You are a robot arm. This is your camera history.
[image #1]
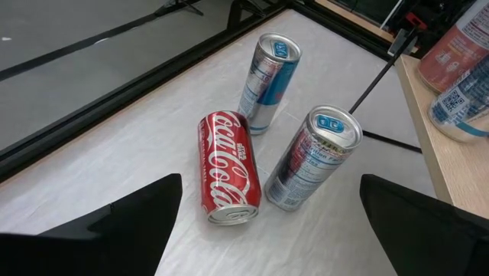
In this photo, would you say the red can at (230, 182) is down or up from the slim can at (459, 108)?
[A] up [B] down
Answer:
[B]
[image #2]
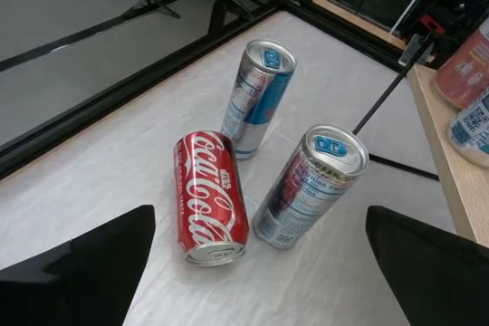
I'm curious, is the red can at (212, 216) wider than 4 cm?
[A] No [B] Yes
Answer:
[B]
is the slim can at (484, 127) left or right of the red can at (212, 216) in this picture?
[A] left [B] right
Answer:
[B]
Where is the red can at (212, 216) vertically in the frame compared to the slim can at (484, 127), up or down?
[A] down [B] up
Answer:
[A]
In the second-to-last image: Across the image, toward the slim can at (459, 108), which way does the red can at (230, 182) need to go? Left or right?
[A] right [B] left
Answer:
[A]
